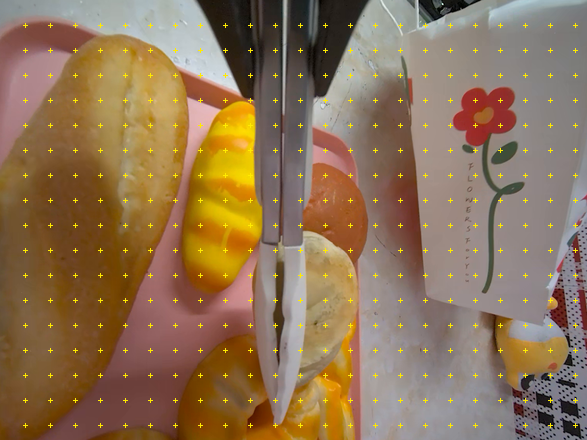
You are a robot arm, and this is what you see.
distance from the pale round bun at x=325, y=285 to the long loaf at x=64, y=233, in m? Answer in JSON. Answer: {"answer_m": 0.114}
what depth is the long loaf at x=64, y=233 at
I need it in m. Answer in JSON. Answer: {"answer_m": 0.105}
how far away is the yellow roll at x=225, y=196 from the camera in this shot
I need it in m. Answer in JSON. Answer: {"answer_m": 0.162}
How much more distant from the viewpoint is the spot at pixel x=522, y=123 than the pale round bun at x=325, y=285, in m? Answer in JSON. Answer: {"answer_m": 0.061}
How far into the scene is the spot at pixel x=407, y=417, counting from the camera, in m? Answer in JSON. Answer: {"answer_m": 0.298}
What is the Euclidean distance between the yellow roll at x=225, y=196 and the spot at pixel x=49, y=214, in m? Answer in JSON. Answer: {"answer_m": 0.081}
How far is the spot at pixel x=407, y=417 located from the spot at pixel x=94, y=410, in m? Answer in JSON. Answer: {"answer_m": 0.313}
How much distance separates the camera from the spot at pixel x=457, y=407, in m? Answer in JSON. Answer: {"answer_m": 0.363}
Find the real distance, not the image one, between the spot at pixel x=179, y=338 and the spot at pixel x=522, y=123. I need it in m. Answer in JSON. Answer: {"answer_m": 0.277}
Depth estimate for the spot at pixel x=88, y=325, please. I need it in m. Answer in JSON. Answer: {"answer_m": 0.110}
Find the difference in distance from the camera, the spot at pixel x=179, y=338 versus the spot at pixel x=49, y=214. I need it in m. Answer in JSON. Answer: {"answer_m": 0.065}
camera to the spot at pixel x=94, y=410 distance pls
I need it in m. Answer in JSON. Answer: {"answer_m": 0.139}
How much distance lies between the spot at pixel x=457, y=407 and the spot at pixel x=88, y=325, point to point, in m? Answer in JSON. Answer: {"answer_m": 0.457}
